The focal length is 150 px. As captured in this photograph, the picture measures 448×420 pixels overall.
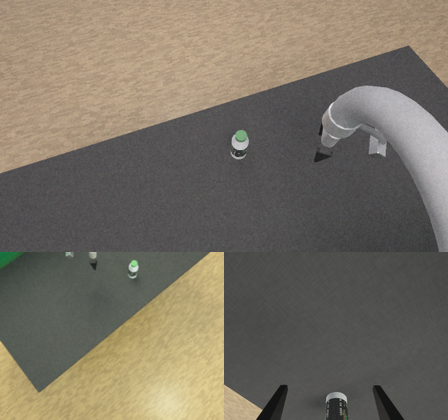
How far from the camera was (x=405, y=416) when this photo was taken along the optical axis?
35.4 cm

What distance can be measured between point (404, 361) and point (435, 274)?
15.0 centimetres

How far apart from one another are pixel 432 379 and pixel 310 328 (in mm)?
258

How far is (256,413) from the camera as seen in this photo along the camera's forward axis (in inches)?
64.46

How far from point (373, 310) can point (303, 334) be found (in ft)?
0.399

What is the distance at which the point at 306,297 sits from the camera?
216 millimetres

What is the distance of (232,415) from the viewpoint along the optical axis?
165.9 centimetres

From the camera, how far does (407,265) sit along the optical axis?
19.8cm

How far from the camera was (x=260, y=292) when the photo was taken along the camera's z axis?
0.212 metres

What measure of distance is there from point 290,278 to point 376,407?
321 millimetres

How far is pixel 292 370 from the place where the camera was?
0.286m

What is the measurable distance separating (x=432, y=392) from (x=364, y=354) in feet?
0.583

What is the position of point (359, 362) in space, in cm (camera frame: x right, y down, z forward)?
(4.3, 5.0, 27.6)

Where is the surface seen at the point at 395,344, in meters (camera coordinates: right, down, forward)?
(0.102, 0.015, 0.257)

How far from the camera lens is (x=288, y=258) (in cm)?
19.2

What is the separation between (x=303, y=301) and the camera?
22.0 cm

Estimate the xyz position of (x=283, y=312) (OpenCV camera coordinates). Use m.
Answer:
(-0.083, -0.037, 0.228)
